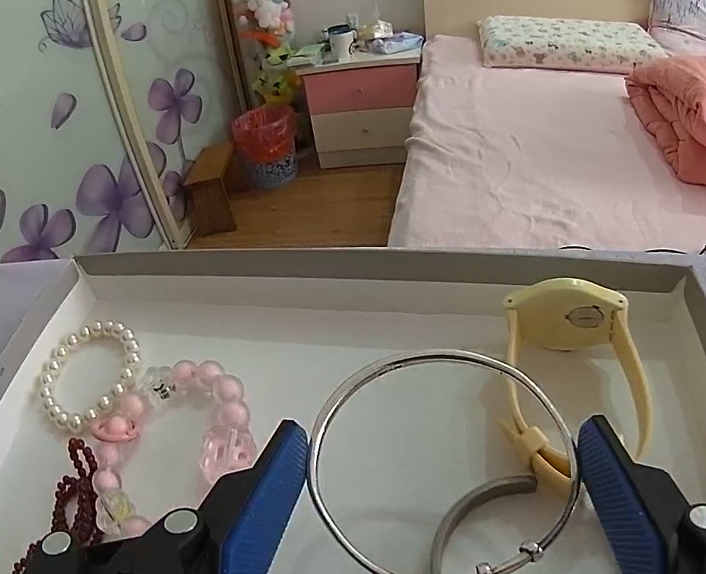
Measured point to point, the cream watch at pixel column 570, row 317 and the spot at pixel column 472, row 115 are 42.2 inches apart.
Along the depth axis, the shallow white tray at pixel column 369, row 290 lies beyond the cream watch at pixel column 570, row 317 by 1.9 inches.
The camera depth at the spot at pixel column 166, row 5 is 55.6 inches.
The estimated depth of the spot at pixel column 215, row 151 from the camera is 68.8 inches.
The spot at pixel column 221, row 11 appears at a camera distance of 69.5 inches.
